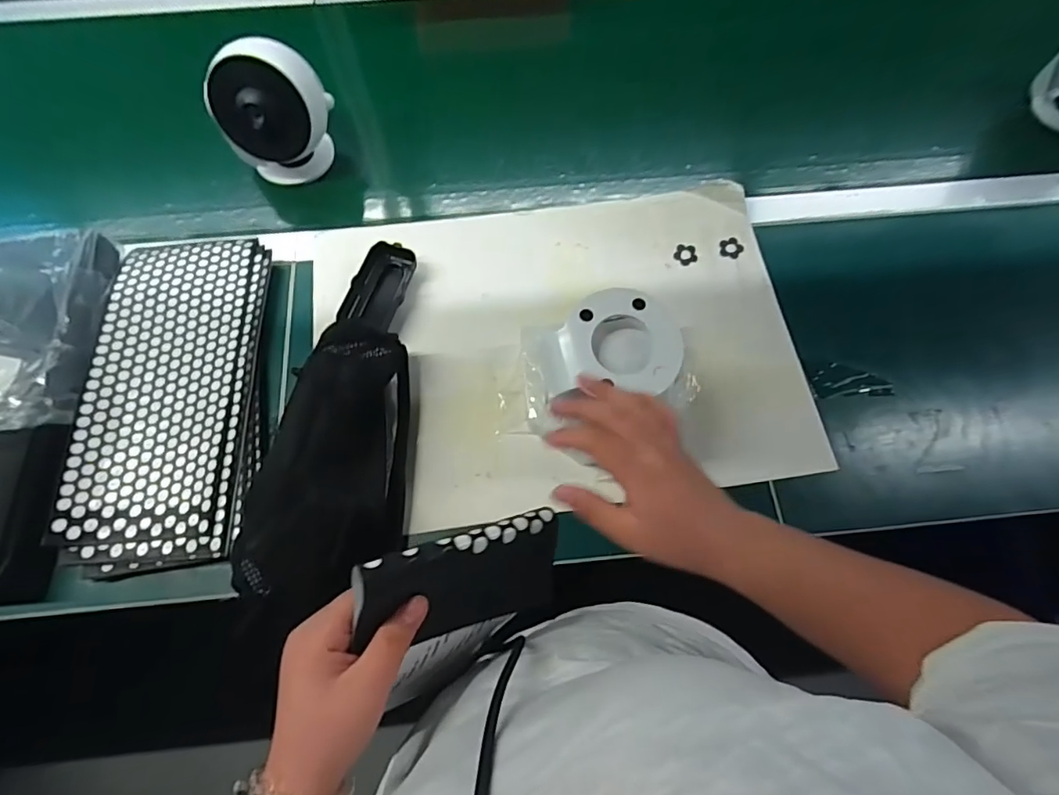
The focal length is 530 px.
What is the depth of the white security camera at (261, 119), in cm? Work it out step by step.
Edge pixels: (269, 37), (269, 182)
Actual size ≈ 16.3 cm
Apparent size = 182 − 37 = 145 px
Distance = focal length × actual size / apparent size = 530 × 16.3 / 145 = 59.6 cm
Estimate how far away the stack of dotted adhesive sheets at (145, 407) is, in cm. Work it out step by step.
Edge pixels: (217, 240), (130, 575)
Actual size ≈ 33.8 cm
Apparent size = √((217 − 130)² + (575 − 240)²) = 346 px
Distance = focal length × actual size / apparent size = 530 × 33.8 / 346 = 51.8 cm
